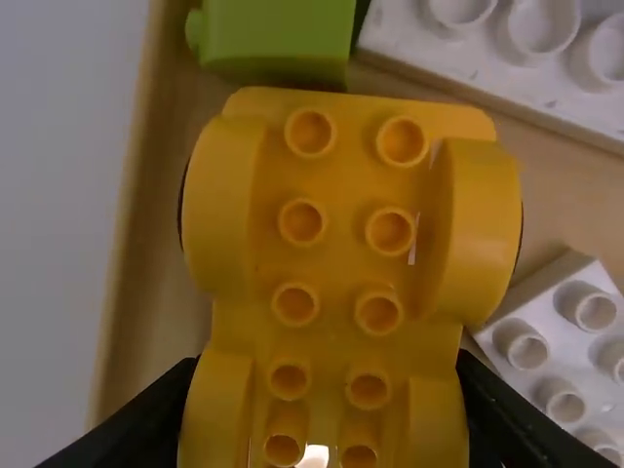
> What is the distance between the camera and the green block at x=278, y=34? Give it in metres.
around 0.067 metres
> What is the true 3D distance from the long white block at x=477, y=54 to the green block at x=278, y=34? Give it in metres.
around 0.040 metres
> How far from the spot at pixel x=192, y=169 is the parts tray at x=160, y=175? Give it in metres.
around 0.041 metres
